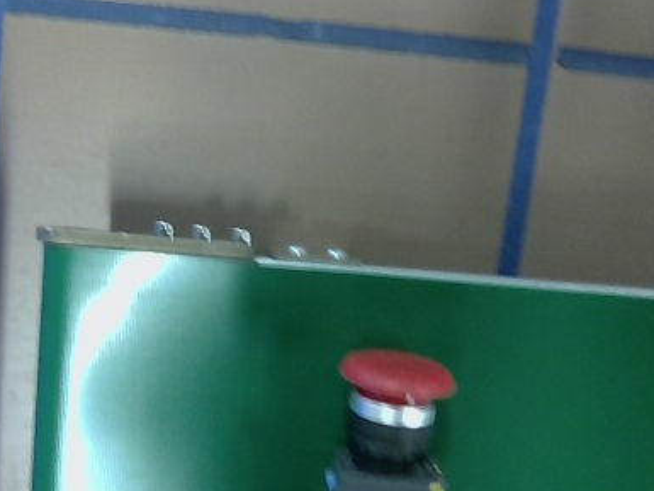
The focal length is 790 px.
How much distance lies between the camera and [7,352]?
347 millimetres

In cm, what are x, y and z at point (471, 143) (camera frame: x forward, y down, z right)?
(35.3, -4.4, 6.3)

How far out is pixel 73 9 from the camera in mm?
339

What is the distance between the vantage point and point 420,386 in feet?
0.910

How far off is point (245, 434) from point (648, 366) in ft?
0.499

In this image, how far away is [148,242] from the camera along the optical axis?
11.19 inches

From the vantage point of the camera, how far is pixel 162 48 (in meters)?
0.343

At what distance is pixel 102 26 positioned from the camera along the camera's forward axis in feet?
1.117

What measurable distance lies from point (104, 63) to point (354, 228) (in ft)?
0.429

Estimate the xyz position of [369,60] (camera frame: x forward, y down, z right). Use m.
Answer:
(0.348, -0.080, 0.018)

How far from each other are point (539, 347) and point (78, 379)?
17.2cm

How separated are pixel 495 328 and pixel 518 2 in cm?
14.8

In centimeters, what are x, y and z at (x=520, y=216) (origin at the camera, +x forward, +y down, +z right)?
(35.5, -1.2, 8.5)

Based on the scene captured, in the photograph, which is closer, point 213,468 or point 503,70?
point 213,468

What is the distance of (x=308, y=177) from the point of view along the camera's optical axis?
1.146 feet

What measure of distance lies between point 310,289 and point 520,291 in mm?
77

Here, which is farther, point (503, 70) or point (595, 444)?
point (503, 70)

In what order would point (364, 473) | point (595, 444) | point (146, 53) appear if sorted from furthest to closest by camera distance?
point (146, 53)
point (595, 444)
point (364, 473)

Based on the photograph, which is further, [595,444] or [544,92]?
[544,92]

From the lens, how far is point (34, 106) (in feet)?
1.118

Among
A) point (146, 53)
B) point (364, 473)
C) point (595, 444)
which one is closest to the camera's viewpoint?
point (364, 473)

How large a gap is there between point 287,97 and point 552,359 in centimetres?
15.5

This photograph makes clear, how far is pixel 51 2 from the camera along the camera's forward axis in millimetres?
338
